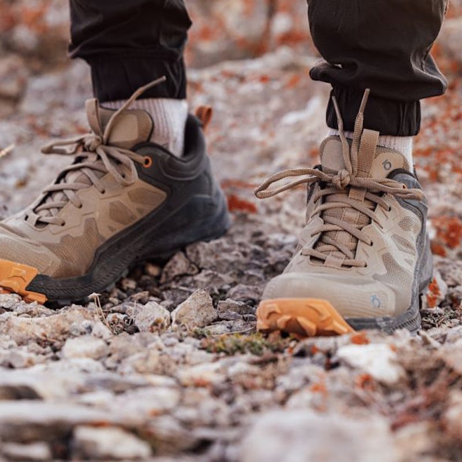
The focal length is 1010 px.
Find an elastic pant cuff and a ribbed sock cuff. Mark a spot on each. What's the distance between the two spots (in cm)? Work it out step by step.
Elastic pant cuff: at (137, 77), depth ~ 92.4 cm
Ribbed sock cuff: at (387, 143), depth ~ 82.4 cm
Offset across the image ~ 22.5 cm
Depth offset = 92.4 - 82.4 = 10.0 cm
Total distance = sqrt(offset across the image**2 + depth offset**2) = sqrt(22.5**2 + 10.0**2) = 24.6 cm
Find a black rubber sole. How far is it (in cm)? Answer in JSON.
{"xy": [141, 247], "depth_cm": 95.1}
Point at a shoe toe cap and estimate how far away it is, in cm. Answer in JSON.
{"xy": [335, 293], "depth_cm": 74.2}
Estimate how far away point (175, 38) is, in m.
0.945
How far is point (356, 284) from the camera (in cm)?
75.9
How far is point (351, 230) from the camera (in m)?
0.789
